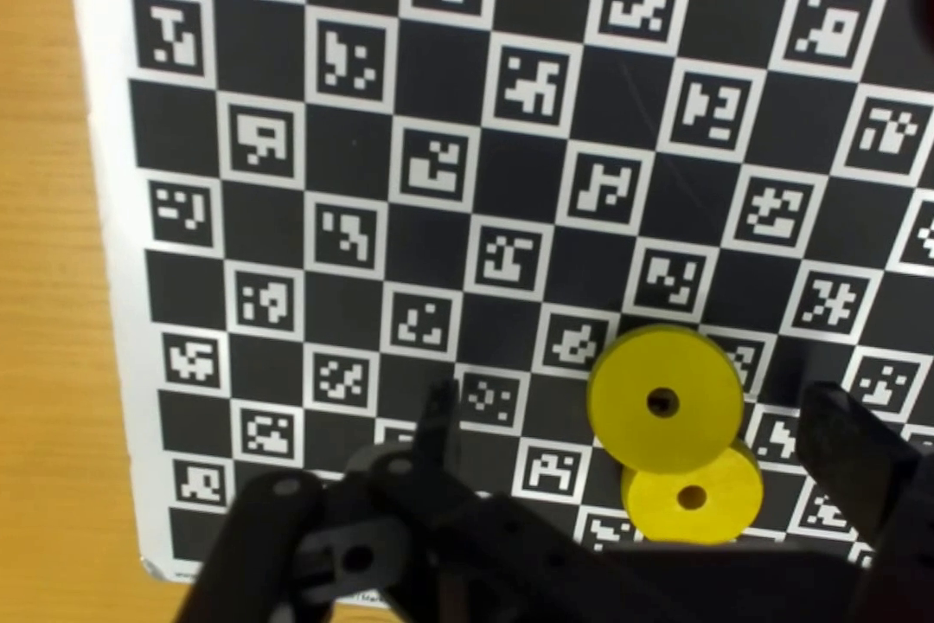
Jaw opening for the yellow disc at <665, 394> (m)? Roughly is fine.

0.04 m

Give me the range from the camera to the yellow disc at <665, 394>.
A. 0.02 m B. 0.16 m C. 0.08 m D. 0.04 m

B

